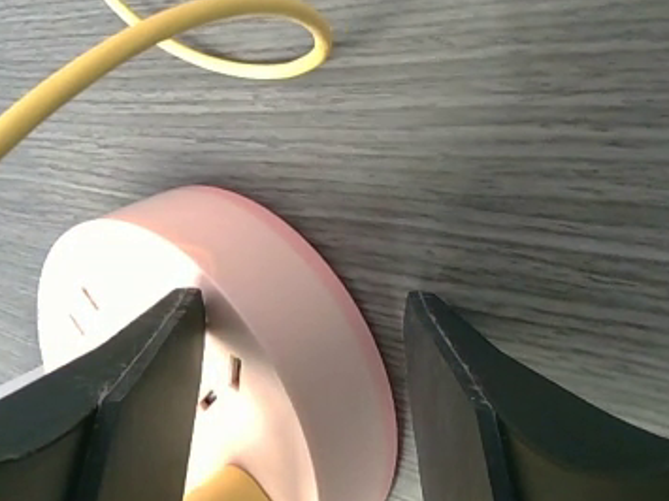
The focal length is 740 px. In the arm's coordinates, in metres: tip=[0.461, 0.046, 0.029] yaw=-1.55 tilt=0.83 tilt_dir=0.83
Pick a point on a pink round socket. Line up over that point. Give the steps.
Pink round socket: pixel (296, 404)
Where the gripper would land: (303, 303)
Gap right in the picture ≈ 0.008 m
Gap up in the picture ≈ -0.015 m
Picture right, in the arm's axes = (cos(yaw), sin(yaw)) = (cos(-1.55), sin(-1.55)) = (0.021, -1.000)
Picture up, in the arm's axes = (-sin(yaw), cos(yaw)) = (1.000, 0.021)
Move = gap right · picture right + gap up · picture up = 0.008 · (0.021, -1.000) + (-0.015) · (1.000, 0.021) = (-0.015, -0.008) m
Goal = tip + move = (0.461, 0.046) + (-0.015, -0.008) = (0.446, 0.038) m
Length of the move = √((-0.015)² + (-0.008)²) = 0.017 m
Lined up before moving (within 0.02 m)? 0.017 < 0.02, so yes
